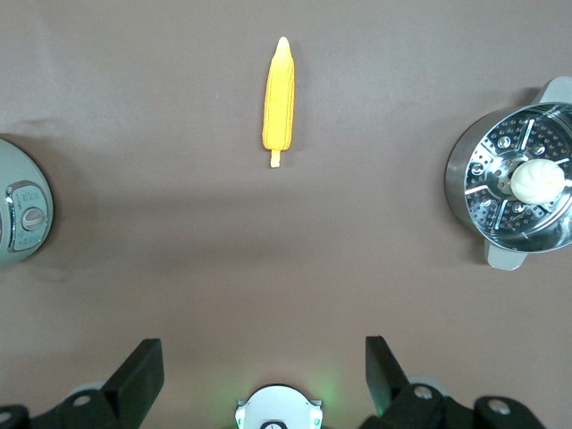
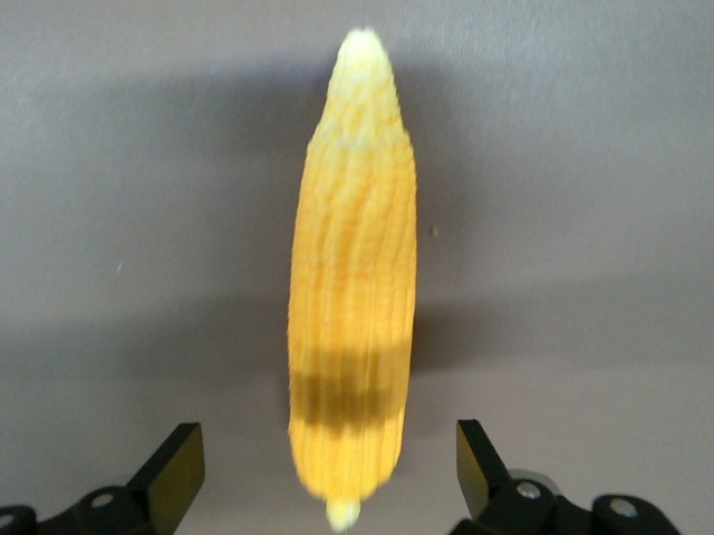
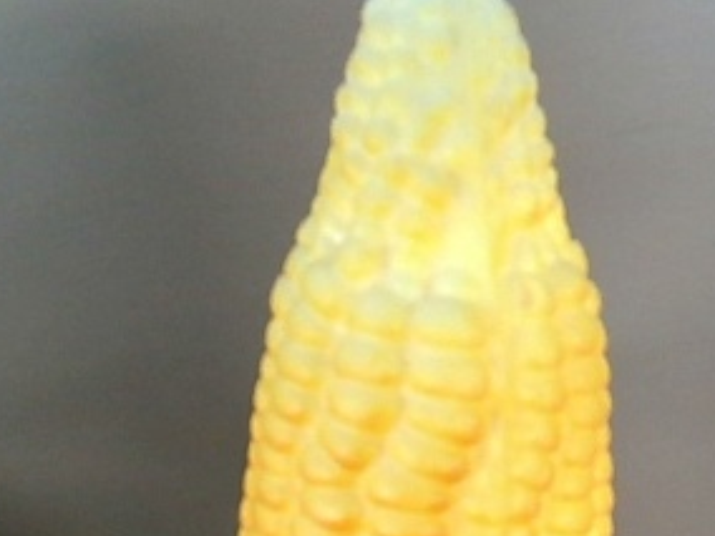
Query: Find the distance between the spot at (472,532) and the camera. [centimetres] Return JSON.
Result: {"answer_cm": 9.7}
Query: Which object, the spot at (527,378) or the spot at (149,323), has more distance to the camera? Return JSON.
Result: {"answer": "spot at (149,323)"}
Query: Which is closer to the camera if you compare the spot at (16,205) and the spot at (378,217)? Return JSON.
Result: {"answer": "spot at (378,217)"}
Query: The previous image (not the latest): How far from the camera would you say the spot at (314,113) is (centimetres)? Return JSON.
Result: {"answer_cm": 16.7}
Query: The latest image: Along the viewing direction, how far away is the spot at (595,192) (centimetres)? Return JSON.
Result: {"answer_cm": 25.3}
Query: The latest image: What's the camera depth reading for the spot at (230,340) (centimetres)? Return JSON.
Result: {"answer_cm": 27.9}
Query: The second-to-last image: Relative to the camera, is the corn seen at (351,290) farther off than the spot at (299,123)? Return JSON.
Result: {"answer": false}
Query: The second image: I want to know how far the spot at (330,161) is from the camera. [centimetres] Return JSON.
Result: {"answer_cm": 13.5}
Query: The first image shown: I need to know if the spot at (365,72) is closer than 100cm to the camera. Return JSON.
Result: {"answer": true}
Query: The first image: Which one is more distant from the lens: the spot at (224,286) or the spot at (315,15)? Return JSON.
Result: {"answer": "spot at (224,286)"}
